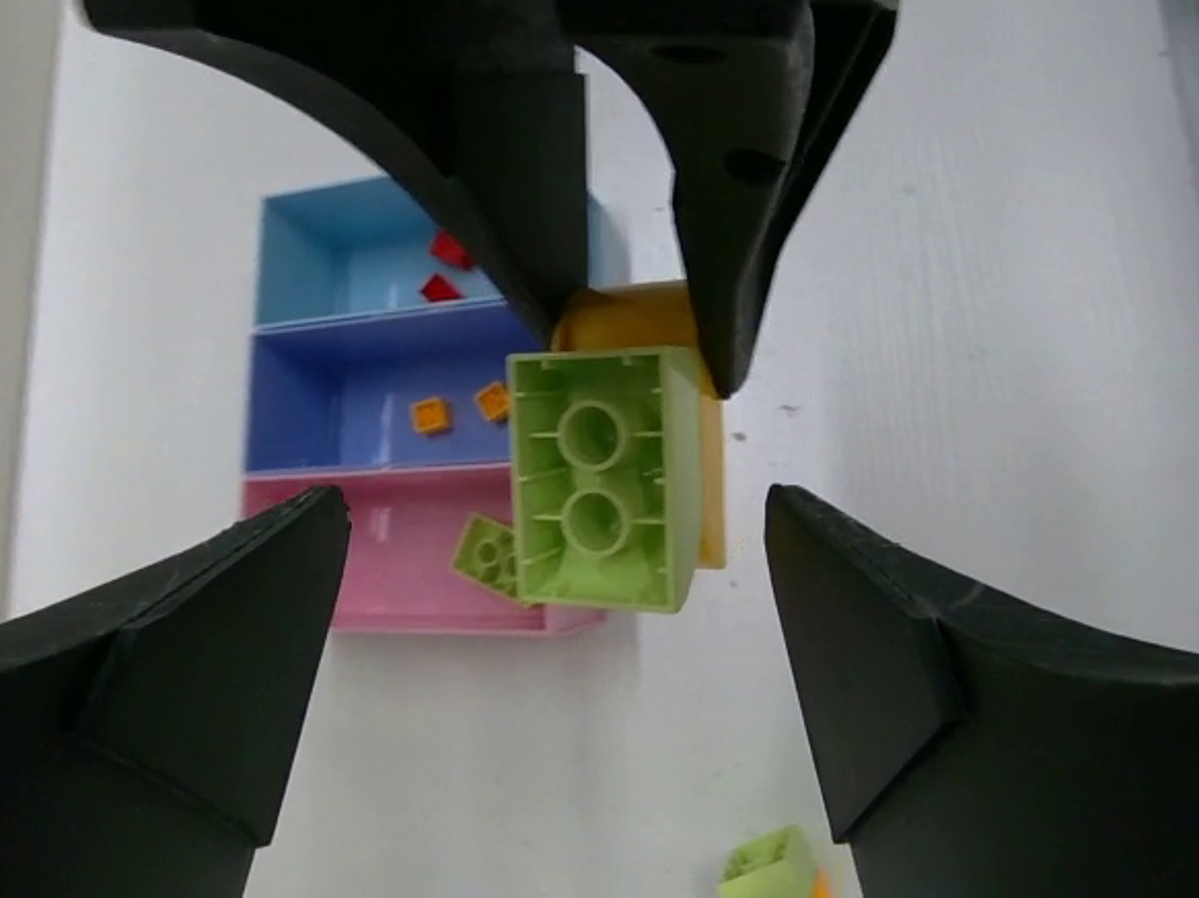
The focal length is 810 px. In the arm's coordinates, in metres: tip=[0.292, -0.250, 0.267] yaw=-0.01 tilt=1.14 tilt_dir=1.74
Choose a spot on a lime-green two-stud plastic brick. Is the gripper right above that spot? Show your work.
Lime-green two-stud plastic brick: at (603, 424)
Going straight down, the gripper lands at: (558, 506)
Gap right in the picture ≈ 0.010 m
Gap up in the picture ≈ 0.015 m
Picture right, in the arm's axes = (cos(yaw), sin(yaw)) = (cos(-0.01), sin(-0.01)) = (1.000, -0.010)
Picture up, in the arm's axes = (-sin(yaw), cos(yaw)) = (0.010, 1.000)
Move = gap right · picture right + gap up · picture up = 0.010 · (1.000, -0.010) + 0.015 · (0.010, 1.000) = (0.010, 0.015) m
Target = tip + move = (0.292, -0.250) + (0.010, 0.015) = (0.302, -0.235) m
Distance to move = √(0.010² + 0.015²) = 0.018 m
Lined up (within 0.02 m)? 0.018 < 0.02, so yes
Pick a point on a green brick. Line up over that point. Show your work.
Green brick: at (484, 553)
Going straight down, the gripper lands at: (558, 506)
Gap right in the picture ≈ -0.129 m
Gap up in the picture ≈ 0.003 m
Picture right, in the arm's axes = (cos(yaw), sin(yaw)) = (cos(-0.01), sin(-0.01)) = (1.000, -0.010)
Picture up, in the arm's axes = (-sin(yaw), cos(yaw)) = (0.010, 1.000)
Move = gap right · picture right + gap up · picture up = -0.129 · (1.000, -0.010) + 0.003 · (0.010, 1.000) = (-0.129, 0.004) m
Target = tip + move = (0.292, -0.250) + (-0.129, 0.004) = (0.163, -0.246) m
Distance to move = √((-0.129)² + 0.004²) = 0.129 m
Lined up to begin with (within 0.02 m)? 0.129 ≥ 0.02, so no
